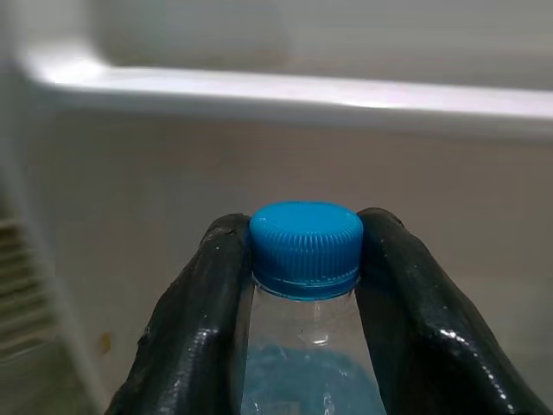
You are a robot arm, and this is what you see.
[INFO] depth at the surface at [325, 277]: 7.9 cm
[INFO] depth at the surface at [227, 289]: 6.4 cm
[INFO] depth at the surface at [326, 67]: 16.8 cm
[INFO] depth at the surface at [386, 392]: 7.0 cm
